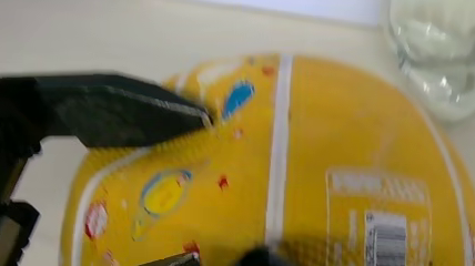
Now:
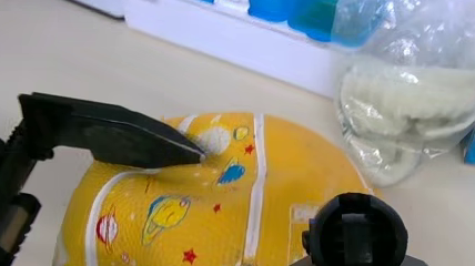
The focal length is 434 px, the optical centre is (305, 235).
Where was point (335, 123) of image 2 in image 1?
[389, 55]
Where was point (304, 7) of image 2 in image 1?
out of view
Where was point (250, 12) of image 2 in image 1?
out of view
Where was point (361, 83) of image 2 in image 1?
out of view
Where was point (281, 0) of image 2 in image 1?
out of view
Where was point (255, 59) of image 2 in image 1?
out of view
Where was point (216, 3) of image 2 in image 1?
out of view
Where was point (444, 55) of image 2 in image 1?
out of view
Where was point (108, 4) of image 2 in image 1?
out of view
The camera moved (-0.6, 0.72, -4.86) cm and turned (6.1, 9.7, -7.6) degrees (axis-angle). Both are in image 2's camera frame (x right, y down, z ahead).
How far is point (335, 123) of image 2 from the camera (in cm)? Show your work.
Match in image 1: (389, 55)
Lens distortion: small
Corrected for the turn = (389, 55) rotated by (-6.1, -9.7, 7.6) degrees = (332, 117)
Parallax in y = 117 − 123 = -6 px, too small to triangulate
Depth by eye ≈ 45.3 cm
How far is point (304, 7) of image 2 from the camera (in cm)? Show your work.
Match in image 1: out of view, so can't triangulate
Depth by eye ≈ 42.7 cm
